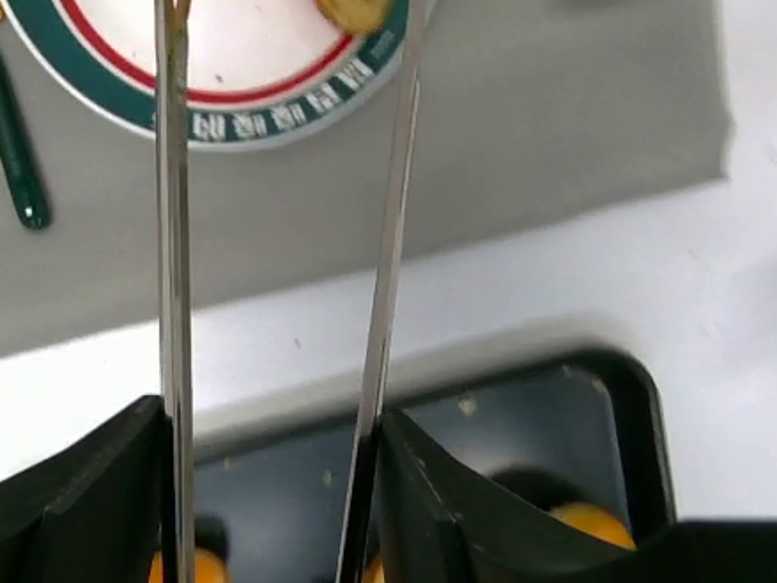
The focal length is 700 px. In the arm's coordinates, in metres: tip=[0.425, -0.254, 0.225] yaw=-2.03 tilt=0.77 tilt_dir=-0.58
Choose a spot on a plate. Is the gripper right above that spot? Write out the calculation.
Plate: pixel (278, 75)
Spot straight below the gripper: (235, 321)
Gap right in the image ≈ 0.019 m
Gap up in the image ≈ 0.115 m
Image right, in the arm's axes = (cos(yaw), sin(yaw)) = (cos(-2.03), sin(-2.03)) = (-0.443, -0.896)
Image up, in the arm's axes = (-sin(yaw), cos(yaw)) = (0.896, -0.443)
Move = gap right × image right + gap up × image up = 0.019 × (-0.443, -0.896) + 0.115 × (0.896, -0.443) = (0.095, -0.068) m
Goal = tip + move = (0.425, -0.254) + (0.095, -0.068) = (0.520, -0.322) m
Length of the move = √(0.095² + (-0.068)²) = 0.117 m
Lined up (within 0.02 m)? 0.117 ≥ 0.02, so no
